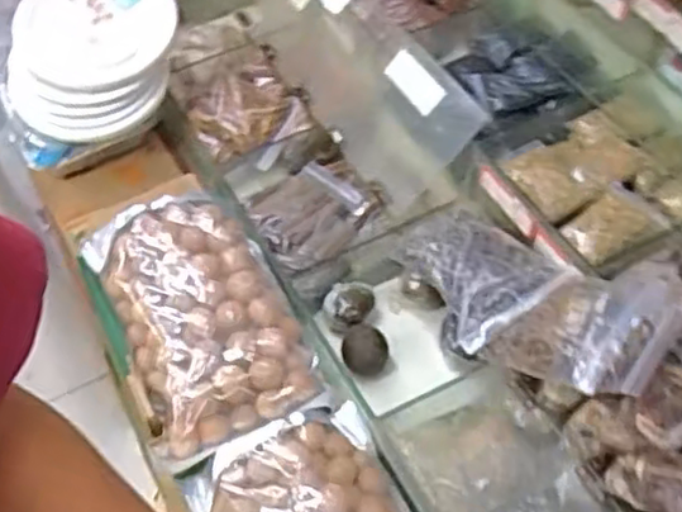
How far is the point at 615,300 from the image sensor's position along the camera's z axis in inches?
33.39

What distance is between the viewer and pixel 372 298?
3.495 ft

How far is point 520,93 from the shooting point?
1075 millimetres

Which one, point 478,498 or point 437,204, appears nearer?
point 478,498

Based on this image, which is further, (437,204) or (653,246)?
(437,204)

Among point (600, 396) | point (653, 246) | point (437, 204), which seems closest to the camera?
point (600, 396)

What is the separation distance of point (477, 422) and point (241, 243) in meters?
0.33

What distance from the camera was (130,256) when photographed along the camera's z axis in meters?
0.98

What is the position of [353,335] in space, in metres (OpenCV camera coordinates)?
(0.012, 0.091, 1.026)

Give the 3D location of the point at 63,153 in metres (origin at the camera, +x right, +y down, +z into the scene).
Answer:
(-0.378, -0.139, 1.140)

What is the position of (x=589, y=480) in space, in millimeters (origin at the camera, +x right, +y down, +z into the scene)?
(230, 209, 857)

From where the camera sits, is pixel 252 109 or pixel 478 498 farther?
pixel 252 109

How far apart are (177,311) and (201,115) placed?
0.34 m

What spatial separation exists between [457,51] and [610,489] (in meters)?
0.58

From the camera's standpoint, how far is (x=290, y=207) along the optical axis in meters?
1.10

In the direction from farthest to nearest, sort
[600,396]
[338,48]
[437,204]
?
1. [338,48]
2. [437,204]
3. [600,396]

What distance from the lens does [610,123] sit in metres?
1.03

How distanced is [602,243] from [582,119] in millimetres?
173

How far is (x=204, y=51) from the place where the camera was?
4.266 ft

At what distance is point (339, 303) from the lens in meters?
1.04

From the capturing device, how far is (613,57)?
1061mm

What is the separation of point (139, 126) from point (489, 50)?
479 millimetres

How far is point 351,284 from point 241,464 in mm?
276
